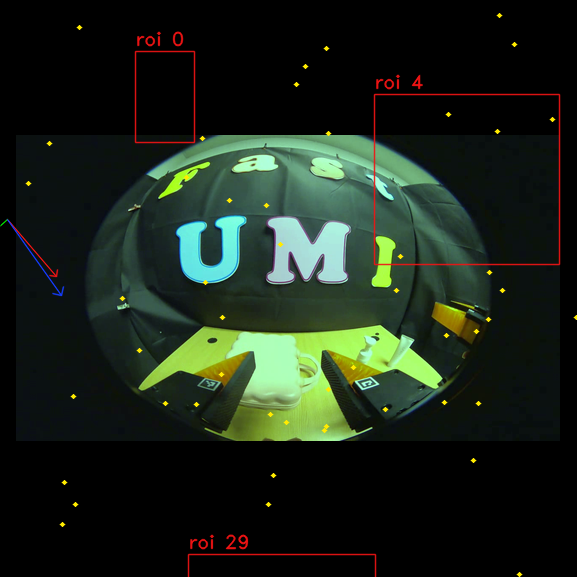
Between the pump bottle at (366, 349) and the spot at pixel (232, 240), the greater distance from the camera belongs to the spot at pixel (232, 240).
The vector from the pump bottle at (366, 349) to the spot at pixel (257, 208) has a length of 696 millimetres.
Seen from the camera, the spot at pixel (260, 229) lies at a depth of 491 millimetres.
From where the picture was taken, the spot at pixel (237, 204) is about 444 millimetres away.
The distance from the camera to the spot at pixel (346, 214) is 513 millimetres.
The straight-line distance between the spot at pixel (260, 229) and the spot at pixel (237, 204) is 186 millimetres.
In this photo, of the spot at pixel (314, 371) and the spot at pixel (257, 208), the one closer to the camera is the spot at pixel (314, 371).
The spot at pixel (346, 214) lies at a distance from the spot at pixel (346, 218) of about 28 millimetres.
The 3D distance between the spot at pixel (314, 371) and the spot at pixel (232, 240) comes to 628 millimetres.
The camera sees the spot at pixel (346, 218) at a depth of 518 millimetres.
